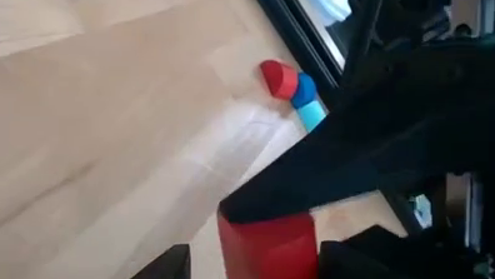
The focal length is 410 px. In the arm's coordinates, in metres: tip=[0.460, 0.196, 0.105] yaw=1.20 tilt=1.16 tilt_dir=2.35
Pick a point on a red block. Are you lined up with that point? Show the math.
Red block: at (279, 74)
Where the gripper would land if lowered straight down: (243, 260)
Offset right in the picture ~ 0.144 m
Offset up in the picture ~ 0.272 m
Picture right, in the arm's axes = (cos(yaw), sin(yaw)) = (cos(1.20), sin(1.20)) = (0.362, 0.932)
Picture up, in the arm's axes = (-sin(yaw), cos(yaw)) = (-0.932, 0.362)
Move = offset right * picture right + offset up * picture up = 0.144 * (0.362, 0.932) + 0.272 * (-0.932, 0.362) = (-0.201, 0.233) m
New position = tip + move = (0.460, 0.196) + (-0.201, 0.233) = (0.259, 0.429) m
Length of the move = sqrt((-0.201)**2 + 0.233**2) = 0.308 m
Lined up (within 0.02 m)? 0.308 >= 0.02, so no
